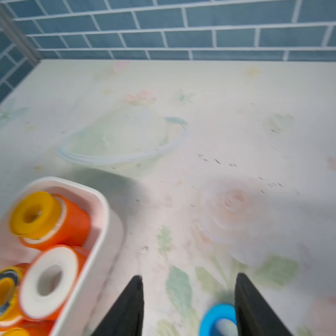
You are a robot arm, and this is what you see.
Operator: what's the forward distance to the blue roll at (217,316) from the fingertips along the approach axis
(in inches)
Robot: Around 2.1 inches.
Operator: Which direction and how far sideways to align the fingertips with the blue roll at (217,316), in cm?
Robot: Right: 3.4 centimetres.
